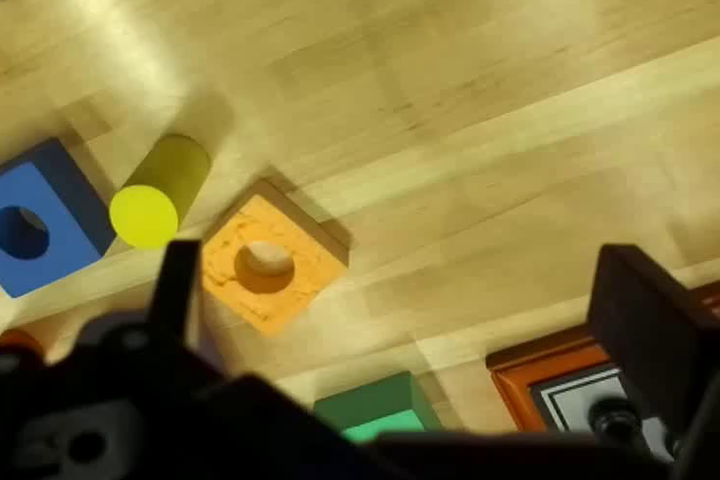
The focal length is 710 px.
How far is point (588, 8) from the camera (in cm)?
36.9
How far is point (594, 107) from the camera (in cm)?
39.1
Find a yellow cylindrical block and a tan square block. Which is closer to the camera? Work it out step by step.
Yellow cylindrical block: at (149, 206), depth ~ 37.5 cm
Tan square block: at (262, 296), depth ~ 45.0 cm
Comparison: 37.5 < 45.0
Answer: yellow cylindrical block
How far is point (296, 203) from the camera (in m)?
0.443
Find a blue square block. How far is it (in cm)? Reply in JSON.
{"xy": [32, 245], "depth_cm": 46.3}
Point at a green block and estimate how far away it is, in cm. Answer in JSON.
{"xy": [382, 406], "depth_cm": 46.9}
